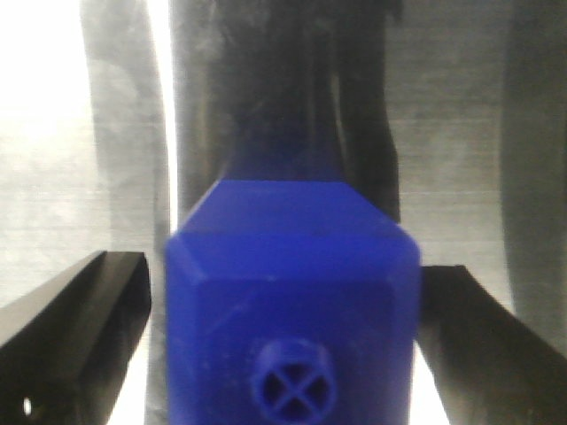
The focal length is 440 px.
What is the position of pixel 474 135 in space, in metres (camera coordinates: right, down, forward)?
(0.061, -0.018, 0.134)

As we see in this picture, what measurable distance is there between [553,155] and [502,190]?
1.9 centimetres

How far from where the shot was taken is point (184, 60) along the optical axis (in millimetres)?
129

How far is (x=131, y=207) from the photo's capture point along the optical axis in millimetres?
137

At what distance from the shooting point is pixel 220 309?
0.07 metres

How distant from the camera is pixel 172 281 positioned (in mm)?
77

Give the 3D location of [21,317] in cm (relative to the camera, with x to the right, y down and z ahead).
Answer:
(-4.4, 2.2, 7.7)

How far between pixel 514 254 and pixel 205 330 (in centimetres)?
11.2

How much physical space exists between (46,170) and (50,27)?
0.04m

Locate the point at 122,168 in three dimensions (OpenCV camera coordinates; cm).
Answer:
(-4.6, -0.7, 13.5)

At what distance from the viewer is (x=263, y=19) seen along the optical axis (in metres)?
0.13

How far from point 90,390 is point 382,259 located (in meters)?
0.05

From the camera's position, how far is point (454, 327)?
8.9 cm

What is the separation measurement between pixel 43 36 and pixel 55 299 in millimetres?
79

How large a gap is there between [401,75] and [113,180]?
0.303 ft

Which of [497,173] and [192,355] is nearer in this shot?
[192,355]

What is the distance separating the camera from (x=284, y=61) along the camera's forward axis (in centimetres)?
12.9

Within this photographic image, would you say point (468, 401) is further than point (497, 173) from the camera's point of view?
No

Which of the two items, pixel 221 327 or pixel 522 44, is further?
pixel 522 44

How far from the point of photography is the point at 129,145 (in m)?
0.13

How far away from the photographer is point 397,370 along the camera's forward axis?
7.5 centimetres
